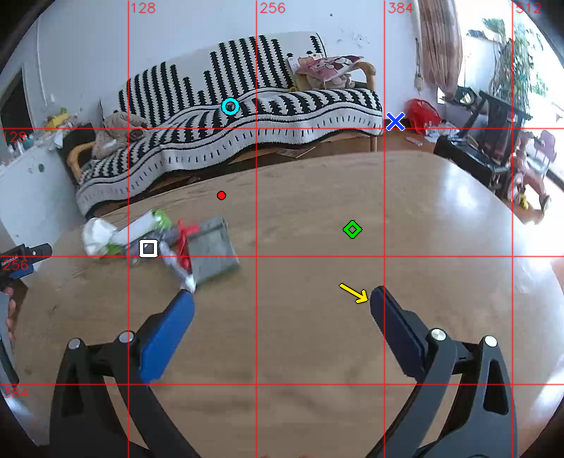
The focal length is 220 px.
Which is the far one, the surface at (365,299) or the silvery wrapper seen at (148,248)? The silvery wrapper seen at (148,248)
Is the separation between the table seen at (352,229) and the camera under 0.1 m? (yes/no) No
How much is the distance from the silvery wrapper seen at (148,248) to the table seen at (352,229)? 0.295 m
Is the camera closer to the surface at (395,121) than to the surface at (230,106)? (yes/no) No
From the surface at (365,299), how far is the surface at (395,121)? 2.181 m
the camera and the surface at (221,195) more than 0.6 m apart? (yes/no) No
